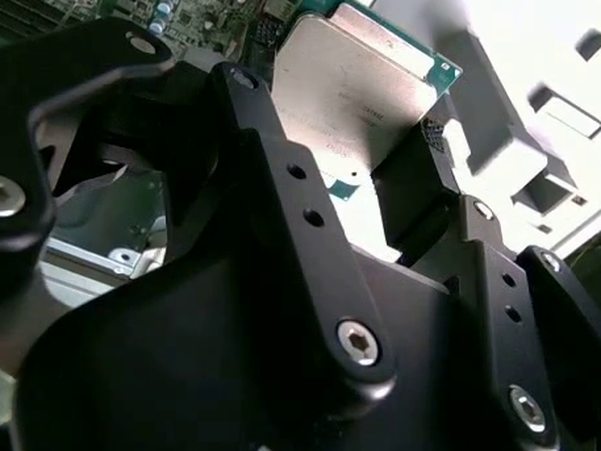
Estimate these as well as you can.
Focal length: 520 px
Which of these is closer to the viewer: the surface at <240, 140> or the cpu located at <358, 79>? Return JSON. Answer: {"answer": "surface at <240, 140>"}
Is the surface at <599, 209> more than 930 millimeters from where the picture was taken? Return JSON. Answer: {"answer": false}
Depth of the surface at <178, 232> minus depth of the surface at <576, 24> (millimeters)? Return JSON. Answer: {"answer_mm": -239}
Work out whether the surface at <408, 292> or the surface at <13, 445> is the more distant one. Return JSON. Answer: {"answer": "surface at <408, 292>"}
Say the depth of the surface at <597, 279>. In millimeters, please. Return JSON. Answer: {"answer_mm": 1666}
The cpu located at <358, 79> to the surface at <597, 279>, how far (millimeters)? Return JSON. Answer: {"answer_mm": 1803}
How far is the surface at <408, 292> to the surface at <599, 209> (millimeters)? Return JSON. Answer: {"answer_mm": 446}
